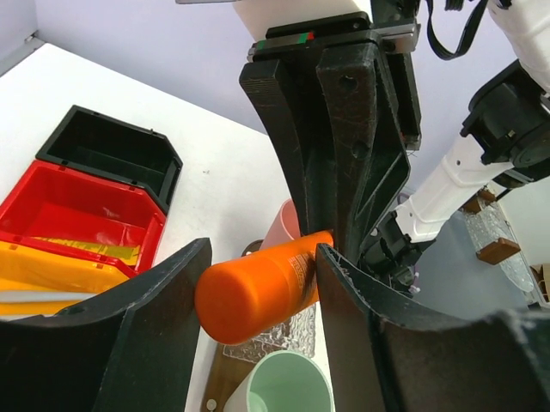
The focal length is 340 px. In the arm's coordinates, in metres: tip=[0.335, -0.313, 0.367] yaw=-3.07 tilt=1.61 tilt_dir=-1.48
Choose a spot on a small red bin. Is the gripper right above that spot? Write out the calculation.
Small red bin: pixel (56, 202)
Going straight down, the gripper lands at: (152, 405)
Gap right in the picture ≈ -0.195 m
Gap up in the picture ≈ 0.233 m
Picture right, in the arm's axes = (cos(yaw), sin(yaw)) = (cos(-3.07), sin(-3.07)) = (-0.997, -0.072)
Picture up, in the arm's axes = (-sin(yaw), cos(yaw)) = (0.072, -0.997)
Move = gap right · picture right + gap up · picture up = -0.195 · (-0.997, -0.072) + 0.233 · (0.072, -0.997) = (0.211, -0.218) m
Target = tip + move = (0.335, -0.313) + (0.211, -0.218) = (0.546, -0.531) m
Length of the move = √(0.211² + (-0.218)²) = 0.303 m
Lined up (within 0.02 m)? 0.303 ≥ 0.02, so no
